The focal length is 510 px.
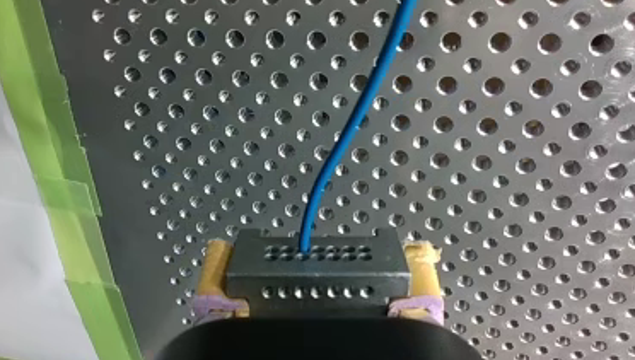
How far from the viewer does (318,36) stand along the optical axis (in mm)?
242

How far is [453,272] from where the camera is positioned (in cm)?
29.6

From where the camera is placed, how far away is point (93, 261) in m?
0.361

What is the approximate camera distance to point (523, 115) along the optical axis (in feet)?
0.778

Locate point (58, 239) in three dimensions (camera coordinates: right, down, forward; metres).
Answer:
(-0.179, 0.041, 0.356)

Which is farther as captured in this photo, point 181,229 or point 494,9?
point 181,229

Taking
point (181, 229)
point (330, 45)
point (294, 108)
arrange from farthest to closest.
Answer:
point (181, 229) > point (294, 108) > point (330, 45)

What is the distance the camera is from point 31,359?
1.507 ft

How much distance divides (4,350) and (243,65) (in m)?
0.386

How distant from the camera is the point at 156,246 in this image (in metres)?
0.339

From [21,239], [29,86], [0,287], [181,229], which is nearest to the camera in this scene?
[29,86]

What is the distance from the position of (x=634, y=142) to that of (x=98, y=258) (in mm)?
329

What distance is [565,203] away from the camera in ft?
0.853

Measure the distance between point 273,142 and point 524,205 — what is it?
133mm

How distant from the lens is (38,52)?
10.82 inches

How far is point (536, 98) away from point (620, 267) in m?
0.110

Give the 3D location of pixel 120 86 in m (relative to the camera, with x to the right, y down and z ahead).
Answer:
(-0.106, -0.050, 0.276)

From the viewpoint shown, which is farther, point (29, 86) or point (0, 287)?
point (0, 287)

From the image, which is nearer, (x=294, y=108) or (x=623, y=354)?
(x=294, y=108)

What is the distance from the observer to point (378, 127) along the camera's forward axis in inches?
10.08

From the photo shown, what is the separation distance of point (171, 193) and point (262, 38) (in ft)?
0.387

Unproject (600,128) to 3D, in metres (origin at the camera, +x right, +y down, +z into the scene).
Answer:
(0.127, -0.023, 0.234)

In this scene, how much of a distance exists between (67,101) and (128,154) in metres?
0.043
